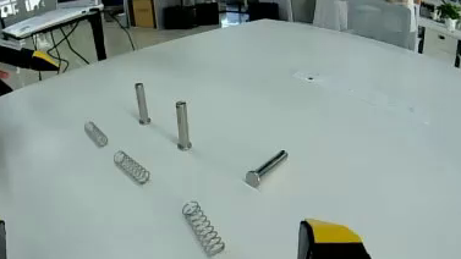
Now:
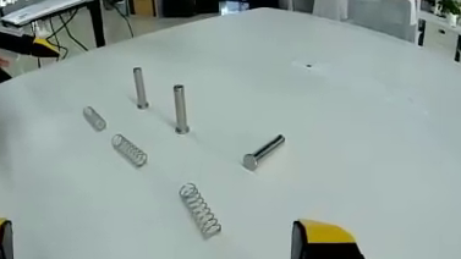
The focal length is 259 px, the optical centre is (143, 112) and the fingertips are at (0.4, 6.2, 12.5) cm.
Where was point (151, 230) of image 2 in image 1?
[153, 247]
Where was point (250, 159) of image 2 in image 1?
[252, 176]
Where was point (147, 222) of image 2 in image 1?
[150, 240]
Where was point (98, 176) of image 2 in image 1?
[100, 193]
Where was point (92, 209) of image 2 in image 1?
[94, 225]
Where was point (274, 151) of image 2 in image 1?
[277, 166]
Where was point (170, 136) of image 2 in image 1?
[172, 152]
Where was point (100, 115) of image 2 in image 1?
[102, 131]
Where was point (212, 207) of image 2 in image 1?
[215, 225]
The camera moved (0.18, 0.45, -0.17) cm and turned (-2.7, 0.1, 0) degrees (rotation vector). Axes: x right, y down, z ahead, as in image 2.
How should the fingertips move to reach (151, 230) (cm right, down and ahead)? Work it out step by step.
Match in image 1: (153, 247)
Lens distortion: too large to triangulate
Estimated depth ≈ 19.2 cm
Right of the camera ≈ 0.6 cm
Down from the camera ≈ 9.4 cm
From the fingertips = (right, down, depth) − fingertips = (0.6, 9.4, 19.2) − (0.4, 6.2, 12.5) = (0.2, 3.2, 6.7) cm
Between the fingers? no
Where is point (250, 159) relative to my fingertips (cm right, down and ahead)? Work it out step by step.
Match in image 1: (252, 176)
Lens distortion: too large to triangulate
Estimated depth ≈ 23.1 cm
Right of the camera ≈ 10.2 cm
Down from the camera ≈ 4.5 cm
From the fingertips = (right, down, depth) − fingertips = (10.2, 4.5, 23.1) − (0.4, 6.2, 12.5) = (9.8, -1.7, 10.6) cm
Between the fingers? no
